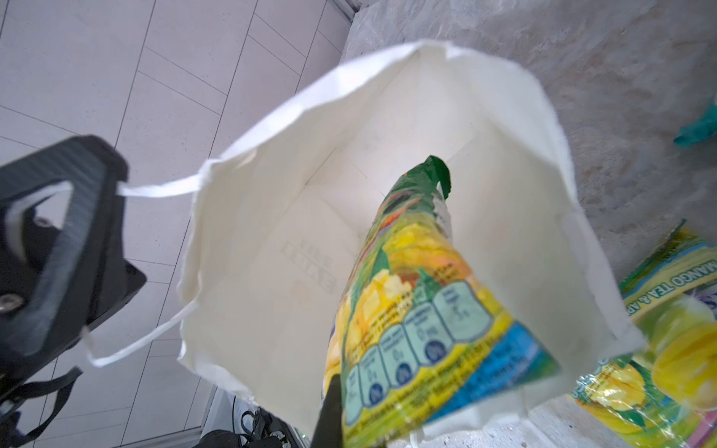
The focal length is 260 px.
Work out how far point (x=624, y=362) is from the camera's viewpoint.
0.17 m
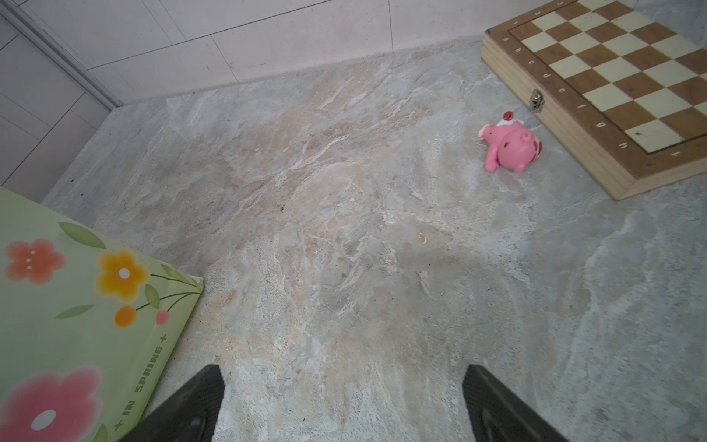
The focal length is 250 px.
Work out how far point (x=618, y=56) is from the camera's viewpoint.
0.24 m
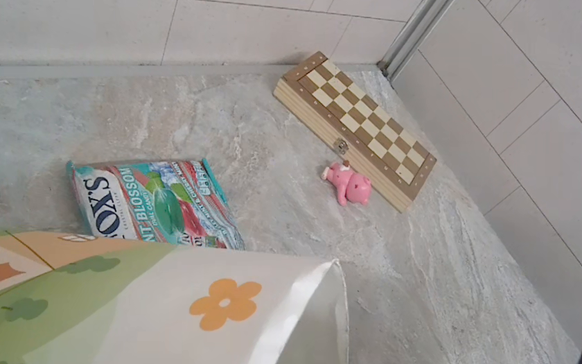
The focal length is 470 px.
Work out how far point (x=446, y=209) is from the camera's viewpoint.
0.71 m
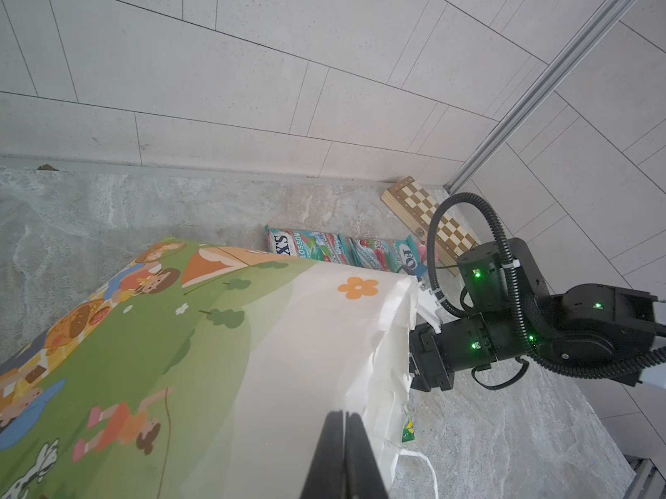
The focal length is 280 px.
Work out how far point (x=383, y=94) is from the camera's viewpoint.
0.54 m
